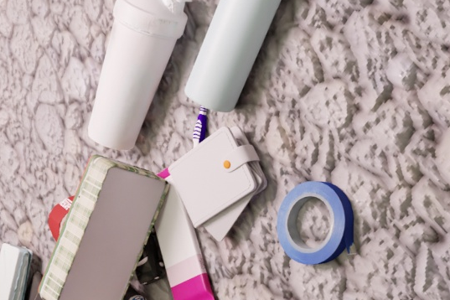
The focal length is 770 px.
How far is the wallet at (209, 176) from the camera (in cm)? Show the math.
Edges: (186, 210), (258, 156)
Actual size ≈ 11.0 cm
Size in the image = √((258 − 186)² + (210 − 156)²) = 90 px
Depth = focal length × actual size / size in the image = 770 × 11.0 / 90 = 94.1 cm
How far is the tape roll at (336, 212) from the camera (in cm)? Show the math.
Edges: (312, 180), (312, 265)
Actual size ≈ 9.4 cm
Size in the image = 265 − 180 = 85 px
Depth = focal length × actual size / size in the image = 770 × 9.4 / 85 = 85.2 cm
